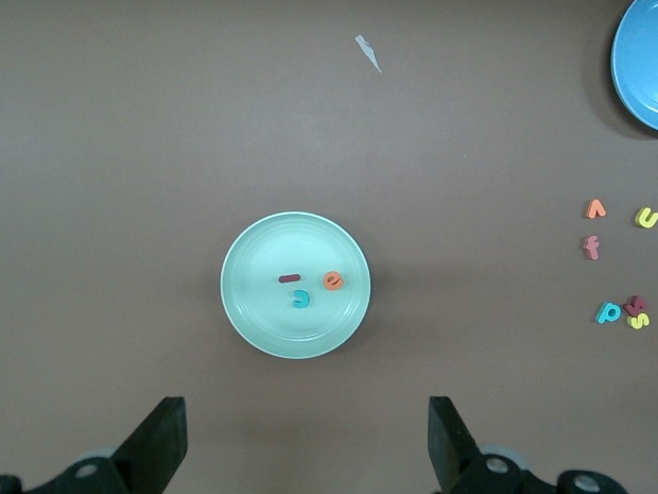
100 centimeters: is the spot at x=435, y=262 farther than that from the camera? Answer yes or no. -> No
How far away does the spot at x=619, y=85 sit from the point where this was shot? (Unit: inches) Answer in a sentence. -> The spot at x=619, y=85 is at a depth of 20.1 inches.
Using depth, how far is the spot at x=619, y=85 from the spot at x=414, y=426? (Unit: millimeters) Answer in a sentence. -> The distance of the spot at x=619, y=85 from the spot at x=414, y=426 is about 529 millimeters.
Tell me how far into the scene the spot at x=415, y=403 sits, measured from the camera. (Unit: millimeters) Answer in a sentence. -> The distance between the lens and the spot at x=415, y=403 is 586 millimeters.
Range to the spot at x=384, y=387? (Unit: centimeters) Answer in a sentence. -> Relative to the camera, the spot at x=384, y=387 sits at a depth of 58.3 centimeters.
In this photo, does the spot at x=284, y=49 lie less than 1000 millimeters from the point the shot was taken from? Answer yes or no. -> Yes
